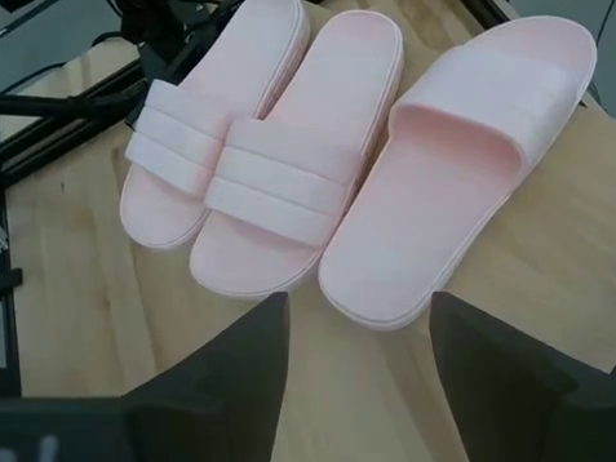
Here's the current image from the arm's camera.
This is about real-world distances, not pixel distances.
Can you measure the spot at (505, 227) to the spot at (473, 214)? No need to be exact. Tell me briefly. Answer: Best guess: 0.03 meters.
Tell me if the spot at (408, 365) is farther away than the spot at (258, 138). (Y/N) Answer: Y.
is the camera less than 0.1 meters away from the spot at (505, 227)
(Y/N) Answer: N.
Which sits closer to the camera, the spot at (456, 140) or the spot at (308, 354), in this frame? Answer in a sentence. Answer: It looks like the spot at (456, 140) is nearer.
